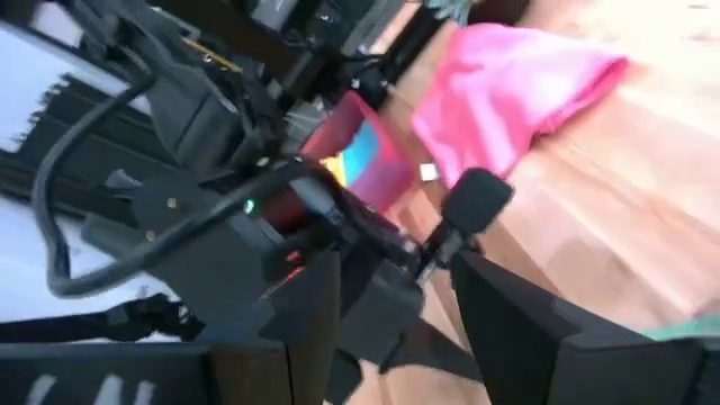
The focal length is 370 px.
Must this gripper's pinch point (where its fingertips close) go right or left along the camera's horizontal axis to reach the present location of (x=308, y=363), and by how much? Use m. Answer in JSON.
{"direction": "left", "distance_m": 0.021}

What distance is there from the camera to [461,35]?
42.1 centimetres

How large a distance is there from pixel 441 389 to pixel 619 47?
0.322 metres

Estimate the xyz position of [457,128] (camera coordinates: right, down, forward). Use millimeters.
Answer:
(99, -82, 396)

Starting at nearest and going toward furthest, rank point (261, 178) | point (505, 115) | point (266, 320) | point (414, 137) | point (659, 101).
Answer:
1. point (266, 320)
2. point (261, 178)
3. point (659, 101)
4. point (505, 115)
5. point (414, 137)

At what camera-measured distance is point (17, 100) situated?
7.772ft

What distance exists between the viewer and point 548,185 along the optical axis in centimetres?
30.1

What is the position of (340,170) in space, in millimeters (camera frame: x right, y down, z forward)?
(-36, -47, 519)

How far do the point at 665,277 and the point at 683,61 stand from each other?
0.162 meters

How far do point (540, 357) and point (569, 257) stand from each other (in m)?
0.233

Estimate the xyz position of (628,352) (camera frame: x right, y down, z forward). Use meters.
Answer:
(0.032, 0.018, 0.044)

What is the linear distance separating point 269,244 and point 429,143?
0.307m

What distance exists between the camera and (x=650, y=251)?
227 mm

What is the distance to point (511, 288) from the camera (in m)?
0.078

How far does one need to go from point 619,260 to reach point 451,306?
135 mm

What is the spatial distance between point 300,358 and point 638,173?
0.279 m

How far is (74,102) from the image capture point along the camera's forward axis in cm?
255.2

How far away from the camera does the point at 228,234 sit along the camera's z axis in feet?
0.540

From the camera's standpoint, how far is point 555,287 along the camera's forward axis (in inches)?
10.32

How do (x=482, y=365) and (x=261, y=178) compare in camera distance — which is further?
(x=261, y=178)

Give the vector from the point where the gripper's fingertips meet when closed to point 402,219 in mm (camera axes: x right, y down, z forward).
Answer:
(32, 0, 317)

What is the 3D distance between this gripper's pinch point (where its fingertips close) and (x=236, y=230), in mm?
88

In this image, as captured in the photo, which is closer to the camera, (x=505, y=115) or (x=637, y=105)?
(x=637, y=105)

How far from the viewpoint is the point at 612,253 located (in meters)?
0.243

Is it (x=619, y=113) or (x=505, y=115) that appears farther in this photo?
(x=505, y=115)

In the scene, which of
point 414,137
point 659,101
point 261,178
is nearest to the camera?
point 261,178

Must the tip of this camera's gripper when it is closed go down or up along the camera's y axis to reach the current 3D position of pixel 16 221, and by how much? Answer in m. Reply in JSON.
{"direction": "down", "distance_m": 0.093}
